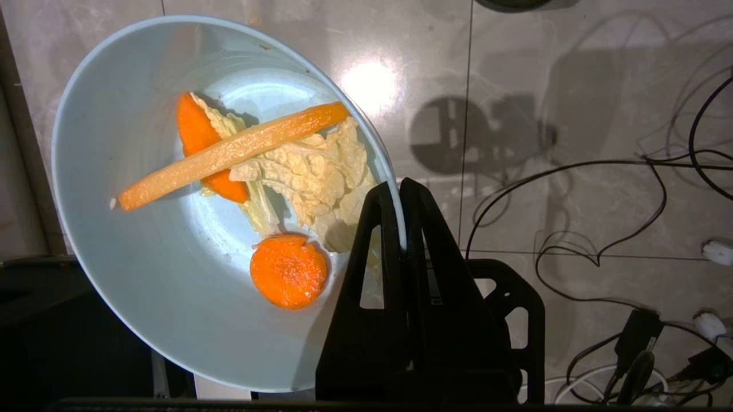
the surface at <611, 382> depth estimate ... 832 millimeters
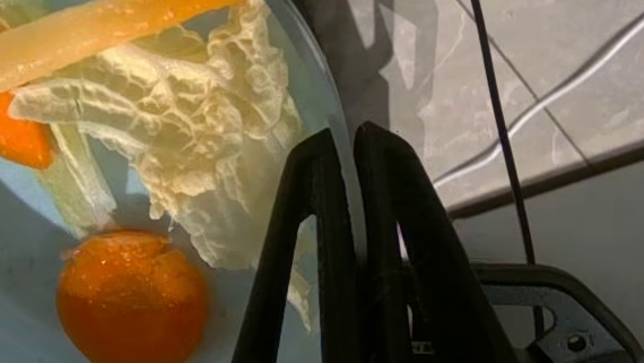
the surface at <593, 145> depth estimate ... 859 millimeters
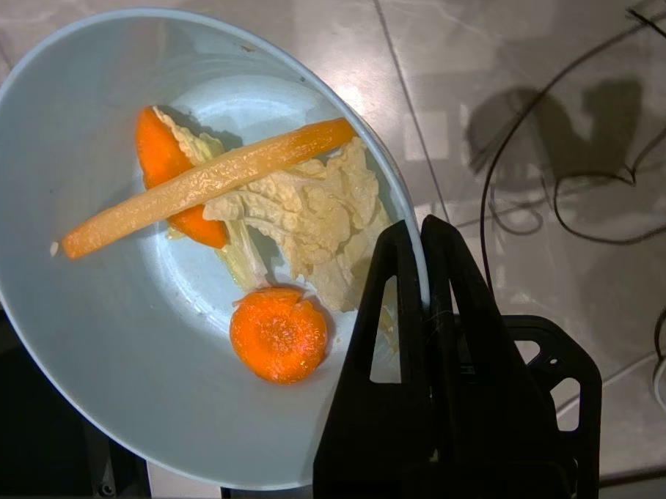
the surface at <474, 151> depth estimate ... 706 millimeters
